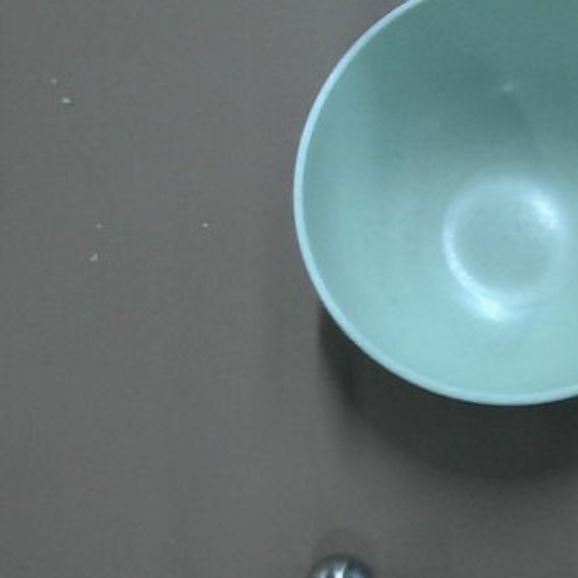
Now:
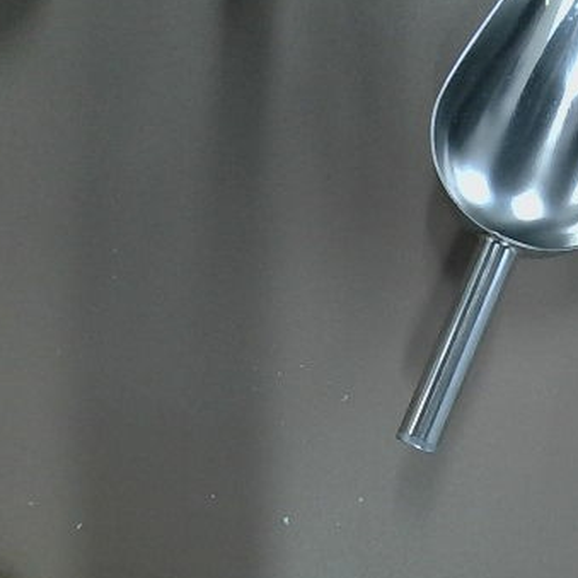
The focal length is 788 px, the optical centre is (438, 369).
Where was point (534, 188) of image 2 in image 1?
out of view
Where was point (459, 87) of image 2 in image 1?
out of view
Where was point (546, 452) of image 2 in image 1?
out of view
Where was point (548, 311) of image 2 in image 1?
out of view
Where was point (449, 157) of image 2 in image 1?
out of view
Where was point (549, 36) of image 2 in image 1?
out of view
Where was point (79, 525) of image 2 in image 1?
out of view
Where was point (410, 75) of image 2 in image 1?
out of view
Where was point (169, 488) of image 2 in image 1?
out of view
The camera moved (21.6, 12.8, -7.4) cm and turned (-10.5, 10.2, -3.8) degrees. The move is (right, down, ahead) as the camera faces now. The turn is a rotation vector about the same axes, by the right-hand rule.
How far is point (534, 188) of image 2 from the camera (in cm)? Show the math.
Match in image 1: out of view, so can't triangulate
Depth by eye ≈ 34.9 cm
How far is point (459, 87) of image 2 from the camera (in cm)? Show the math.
Match in image 1: out of view, so can't triangulate
Depth by eye ≈ 33.7 cm
